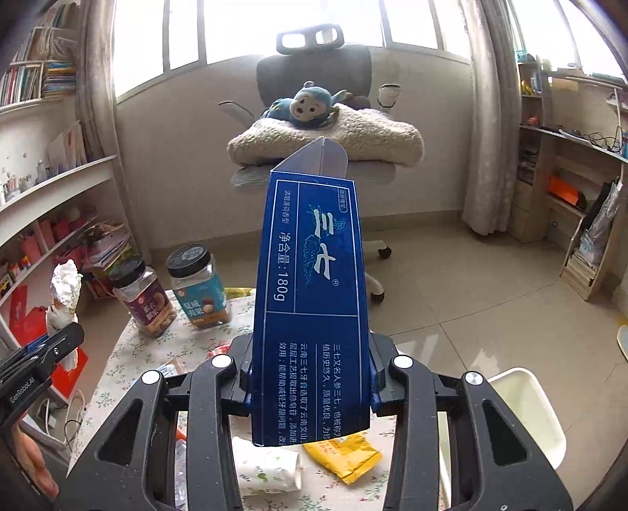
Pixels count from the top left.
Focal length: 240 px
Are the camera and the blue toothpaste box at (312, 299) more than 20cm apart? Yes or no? no
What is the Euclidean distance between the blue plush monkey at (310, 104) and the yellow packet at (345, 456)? Looks like 74.8cm.
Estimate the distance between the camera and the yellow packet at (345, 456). Looks like 22.6cm.
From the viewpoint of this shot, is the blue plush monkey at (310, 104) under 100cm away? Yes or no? yes
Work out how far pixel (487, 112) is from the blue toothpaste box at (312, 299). About 135.4cm, straight-line.
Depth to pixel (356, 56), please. The depth is 76.2cm.
